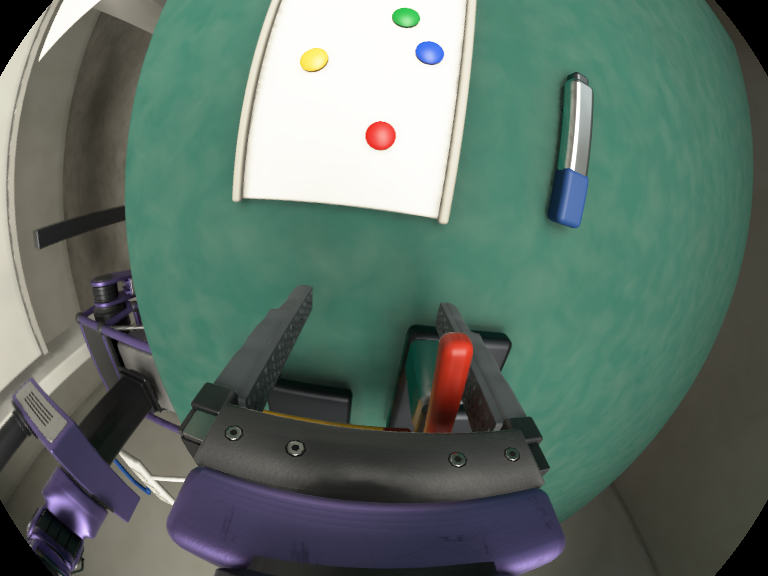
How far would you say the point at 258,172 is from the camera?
0.175 meters

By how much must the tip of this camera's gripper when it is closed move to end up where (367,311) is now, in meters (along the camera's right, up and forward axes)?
(-0.009, -0.009, 0.061)

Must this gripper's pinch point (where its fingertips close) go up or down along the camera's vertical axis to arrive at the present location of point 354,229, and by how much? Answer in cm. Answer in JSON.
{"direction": "up", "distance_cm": 5.7}

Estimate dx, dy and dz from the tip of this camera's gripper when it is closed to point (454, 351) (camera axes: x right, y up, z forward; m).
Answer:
(0.027, -0.008, -0.090)

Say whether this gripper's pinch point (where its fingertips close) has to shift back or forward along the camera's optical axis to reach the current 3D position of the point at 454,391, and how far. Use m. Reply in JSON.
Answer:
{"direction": "back", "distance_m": 0.085}

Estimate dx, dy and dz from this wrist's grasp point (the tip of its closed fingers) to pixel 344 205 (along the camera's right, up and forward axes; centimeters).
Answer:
(-2.4, 7.3, 2.1)

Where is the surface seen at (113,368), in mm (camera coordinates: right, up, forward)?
(-767, -228, 440)

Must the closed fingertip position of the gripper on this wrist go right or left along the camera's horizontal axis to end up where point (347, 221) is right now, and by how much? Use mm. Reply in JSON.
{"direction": "left", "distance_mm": 23}

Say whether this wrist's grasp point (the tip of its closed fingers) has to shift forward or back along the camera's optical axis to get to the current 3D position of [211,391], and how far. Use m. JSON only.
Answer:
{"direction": "back", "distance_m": 0.103}

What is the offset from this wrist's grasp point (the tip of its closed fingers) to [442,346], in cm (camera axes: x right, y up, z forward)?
(2.4, -0.7, -8.7)

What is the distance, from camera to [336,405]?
0.237 meters

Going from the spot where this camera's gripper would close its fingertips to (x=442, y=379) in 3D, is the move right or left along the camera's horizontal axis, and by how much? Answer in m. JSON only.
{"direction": "right", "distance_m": 0.025}

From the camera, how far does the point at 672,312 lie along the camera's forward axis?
24.2cm

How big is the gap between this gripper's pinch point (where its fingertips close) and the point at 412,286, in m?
0.062

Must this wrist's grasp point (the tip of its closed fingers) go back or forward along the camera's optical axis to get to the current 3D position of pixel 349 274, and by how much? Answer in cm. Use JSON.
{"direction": "forward", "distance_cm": 4.8}

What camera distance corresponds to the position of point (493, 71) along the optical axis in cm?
15.2

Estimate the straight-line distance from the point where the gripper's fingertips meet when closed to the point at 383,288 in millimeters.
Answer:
54

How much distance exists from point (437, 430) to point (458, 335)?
41mm
